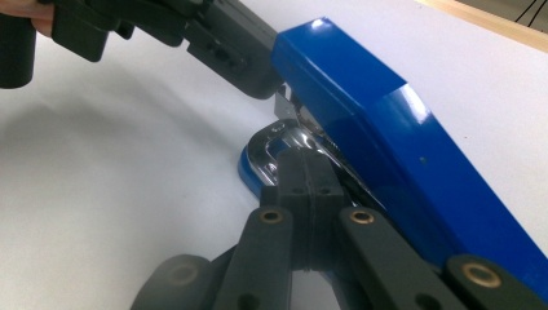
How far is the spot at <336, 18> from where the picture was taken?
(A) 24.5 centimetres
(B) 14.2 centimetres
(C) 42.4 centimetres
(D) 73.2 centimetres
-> (A) 24.5 centimetres
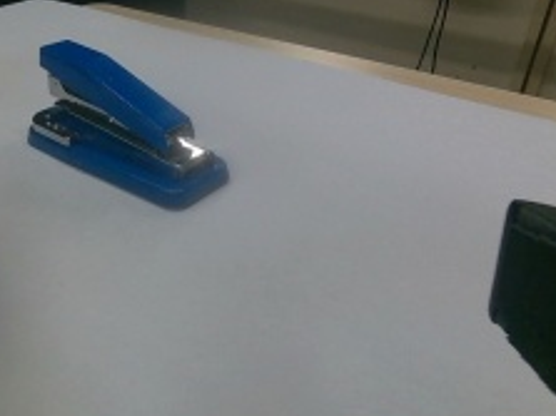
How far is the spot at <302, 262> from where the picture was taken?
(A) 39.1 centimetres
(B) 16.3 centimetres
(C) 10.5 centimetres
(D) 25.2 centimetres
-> (D) 25.2 centimetres
